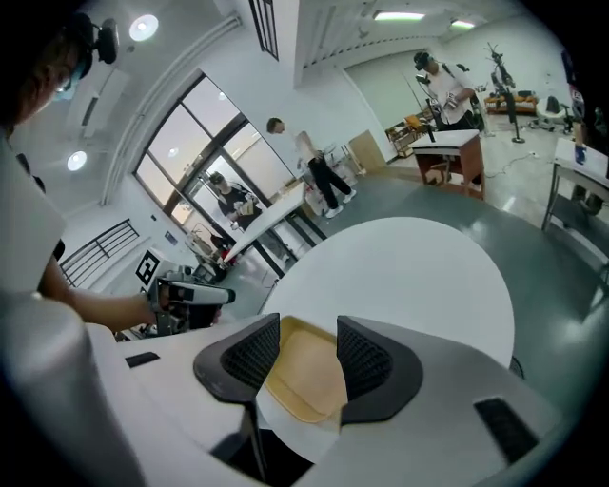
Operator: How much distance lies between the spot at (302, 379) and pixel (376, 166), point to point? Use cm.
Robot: 390 centimeters
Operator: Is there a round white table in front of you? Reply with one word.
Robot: Yes
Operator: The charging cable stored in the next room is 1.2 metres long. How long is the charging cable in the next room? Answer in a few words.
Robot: 1.2 metres long
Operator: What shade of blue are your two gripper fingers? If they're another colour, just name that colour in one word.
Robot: Black
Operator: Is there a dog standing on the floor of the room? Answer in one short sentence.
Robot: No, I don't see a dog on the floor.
